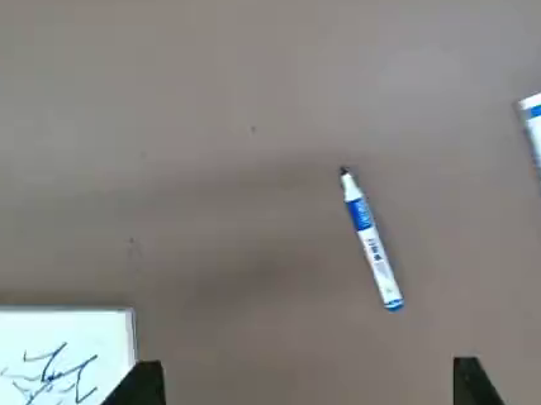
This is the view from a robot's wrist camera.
Sideways move to line up with the notebook at (18, 371), please. Report lengths in centimetres. Round it. Format: JSON Positive means left. -> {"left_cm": 30}
wrist view, fingers at the notebook at (18, 371), up or down? Format: JSON -> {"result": "down"}
Does reaching the marker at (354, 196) mean moving the hand left or right? Format: JSON -> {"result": "right"}
How far ahead of the fingertips is the marker, measured along the gripper's pointing direction (centimetres)? Round it. Format: JSON -> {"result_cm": 27}
